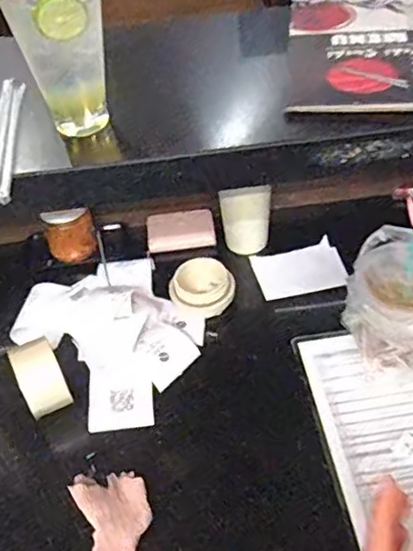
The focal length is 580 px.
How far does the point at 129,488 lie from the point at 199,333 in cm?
25.6

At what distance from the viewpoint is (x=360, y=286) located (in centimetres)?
64.8

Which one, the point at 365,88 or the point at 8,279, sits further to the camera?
the point at 8,279

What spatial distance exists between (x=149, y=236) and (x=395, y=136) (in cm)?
45.5

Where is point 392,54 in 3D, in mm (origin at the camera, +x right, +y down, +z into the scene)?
(209, -248, 651)

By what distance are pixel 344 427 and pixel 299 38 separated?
468 mm

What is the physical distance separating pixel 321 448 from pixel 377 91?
39.8 cm

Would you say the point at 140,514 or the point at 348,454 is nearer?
the point at 140,514

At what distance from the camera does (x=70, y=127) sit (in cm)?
59.0

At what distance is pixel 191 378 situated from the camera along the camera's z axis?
755 mm

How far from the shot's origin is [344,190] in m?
0.91

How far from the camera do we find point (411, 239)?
0.68 metres

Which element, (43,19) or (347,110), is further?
(347,110)

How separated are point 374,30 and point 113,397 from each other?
548 millimetres

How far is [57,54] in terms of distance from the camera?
55.4 centimetres

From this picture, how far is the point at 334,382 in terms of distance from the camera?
72.4cm

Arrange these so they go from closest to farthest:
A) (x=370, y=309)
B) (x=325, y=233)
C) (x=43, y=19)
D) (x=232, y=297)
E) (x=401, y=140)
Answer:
(x=43, y=19) < (x=401, y=140) < (x=370, y=309) < (x=232, y=297) < (x=325, y=233)

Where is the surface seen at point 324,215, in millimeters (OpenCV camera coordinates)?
(185, -94, 902)

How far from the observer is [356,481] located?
2.062ft

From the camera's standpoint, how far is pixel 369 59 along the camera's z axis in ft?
2.11

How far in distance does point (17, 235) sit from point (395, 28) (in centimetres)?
63.0

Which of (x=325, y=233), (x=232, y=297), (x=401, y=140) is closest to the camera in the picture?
(x=401, y=140)

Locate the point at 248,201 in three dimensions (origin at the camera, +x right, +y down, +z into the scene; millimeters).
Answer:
(64, -113, 882)
